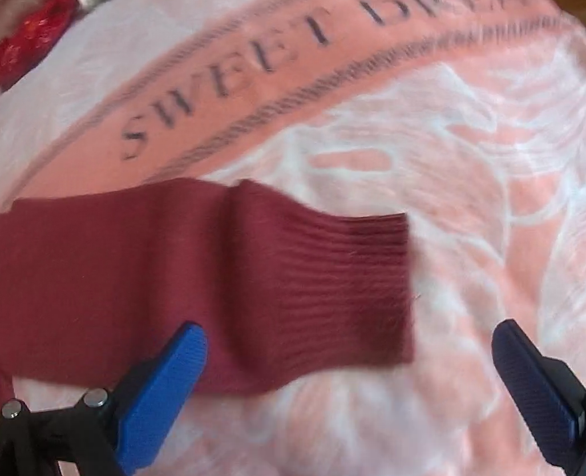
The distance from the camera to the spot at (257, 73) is 8 in.
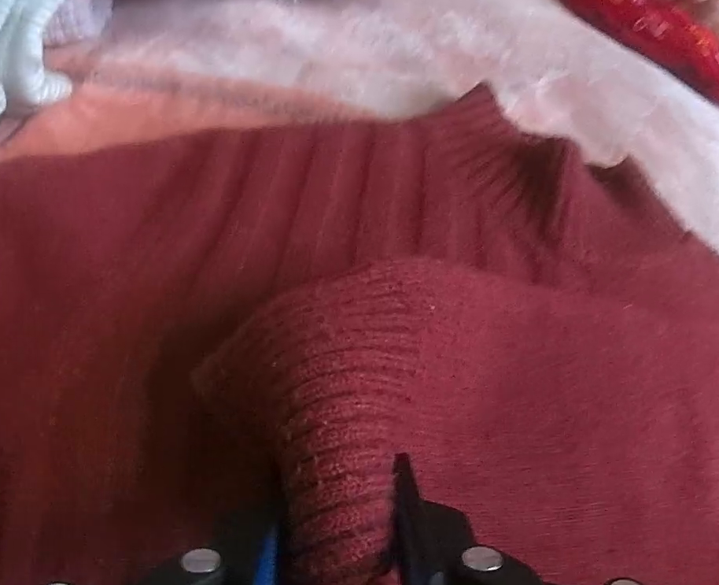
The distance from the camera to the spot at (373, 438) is 4 in.
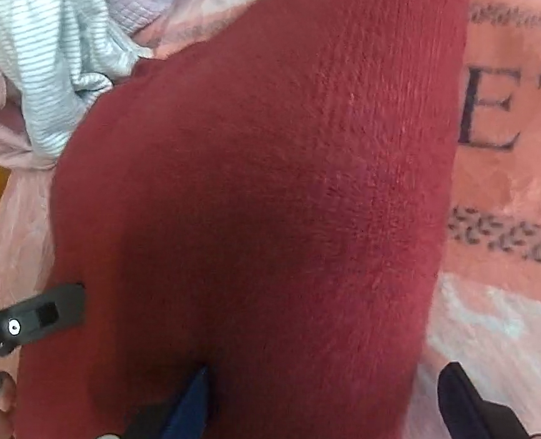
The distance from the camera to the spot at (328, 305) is 4 in.
